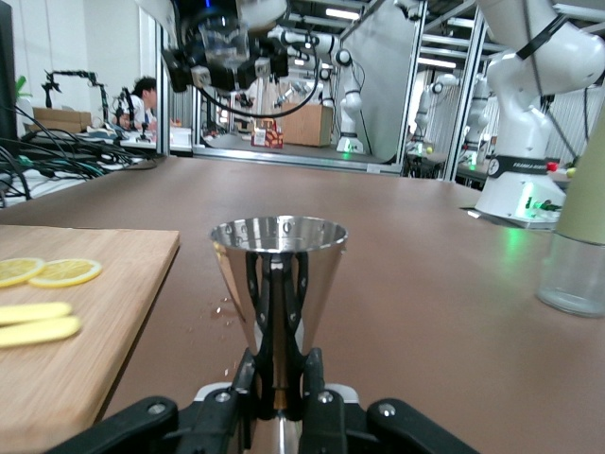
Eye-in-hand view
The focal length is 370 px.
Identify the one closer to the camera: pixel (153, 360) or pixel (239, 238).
Pixel (239, 238).
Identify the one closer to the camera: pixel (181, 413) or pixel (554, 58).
Pixel (181, 413).
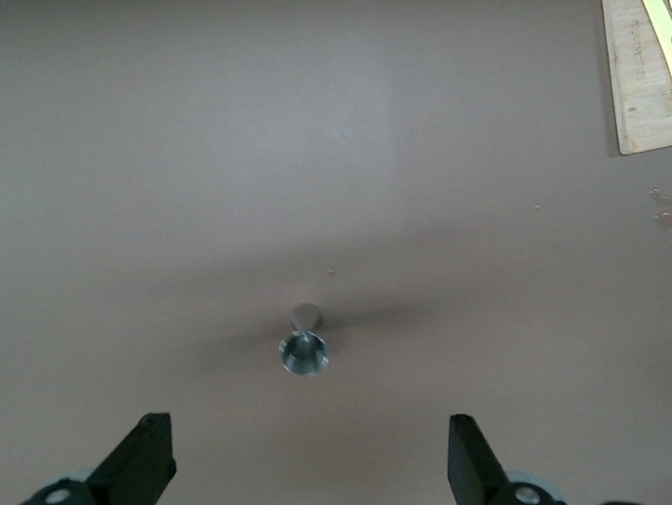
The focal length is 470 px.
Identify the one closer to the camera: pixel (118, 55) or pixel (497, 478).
Pixel (497, 478).
